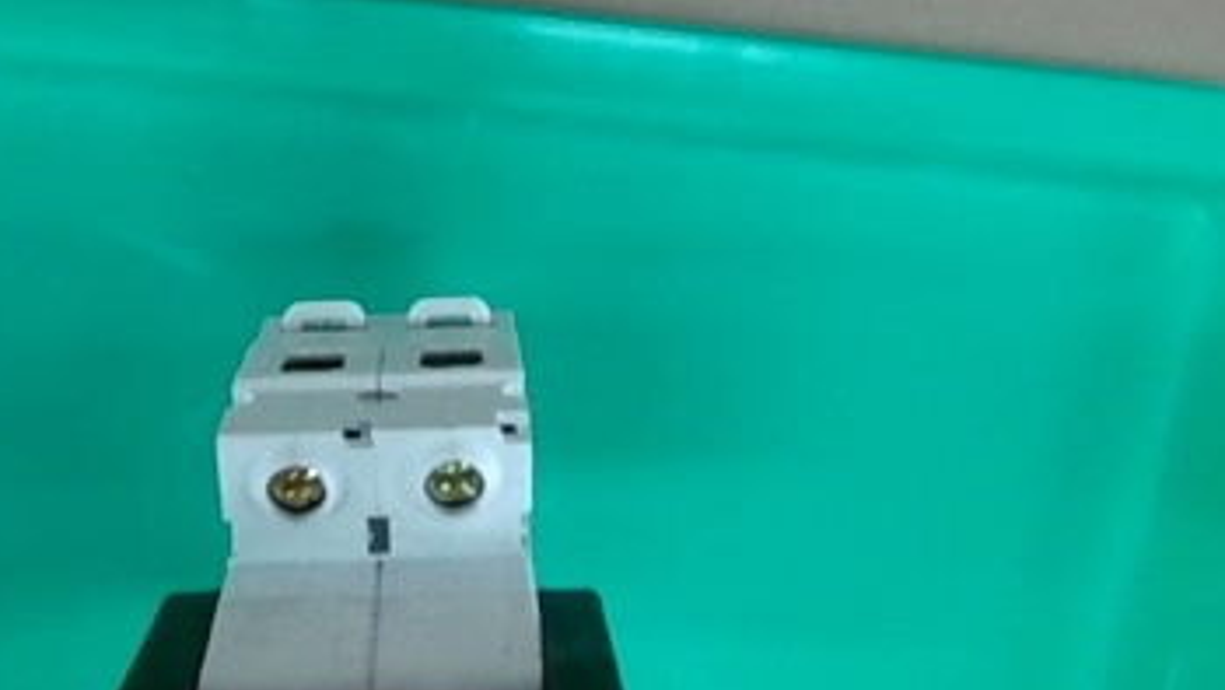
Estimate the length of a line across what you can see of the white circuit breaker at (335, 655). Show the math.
Physical span ≈ 3.5 cm
Opposite edges: (205, 662), (540, 646)
Span in the image = √((540 − 205)² + (662 − 646)²) = 335 px
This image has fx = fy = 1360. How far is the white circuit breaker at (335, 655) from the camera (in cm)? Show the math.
Distance from the camera = focal length × physical span ÷ span in the image = 1360 × 3.5 ÷ 335 = 14.2 cm
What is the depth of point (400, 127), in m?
0.234
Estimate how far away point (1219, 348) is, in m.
0.245
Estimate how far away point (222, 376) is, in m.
0.245
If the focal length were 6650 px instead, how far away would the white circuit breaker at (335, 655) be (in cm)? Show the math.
Distance from the camera = focal length × physical span ÷ span in the image = 6650 × 3.5 ÷ 335 = 69.5 cm
